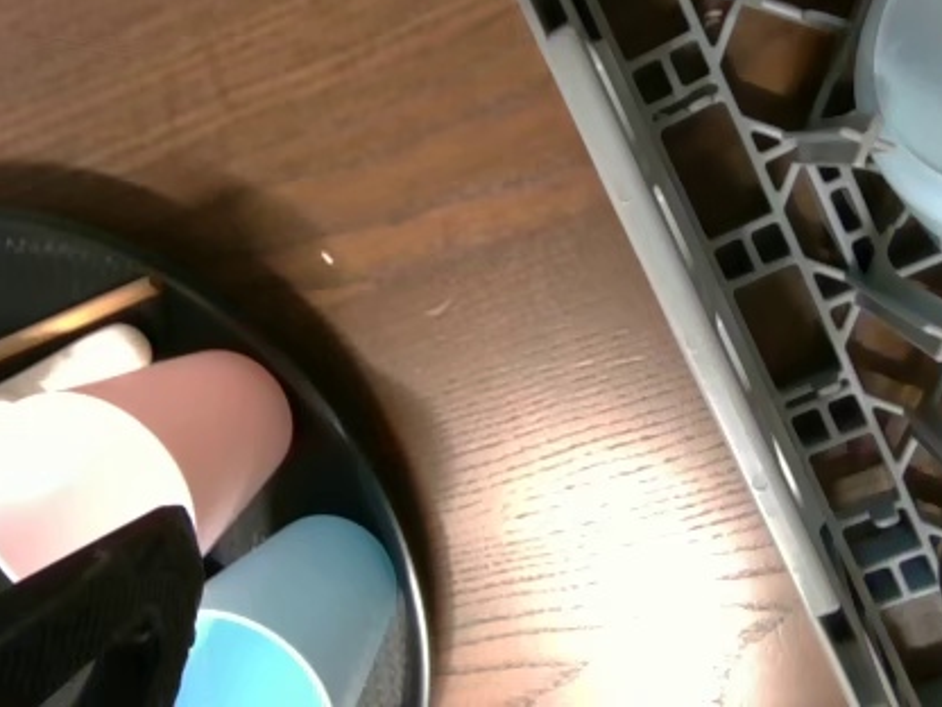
the wooden chopstick axial distance ahead of gripper (m):
0.19
the wooden chopstick offset from gripper (L/R) (m; positive means right):
-0.19
the cup @ (164, 436) approach depth from the gripper tips (m):
0.11
L/R of the cup @ (164, 436) w.r.t. gripper:
left
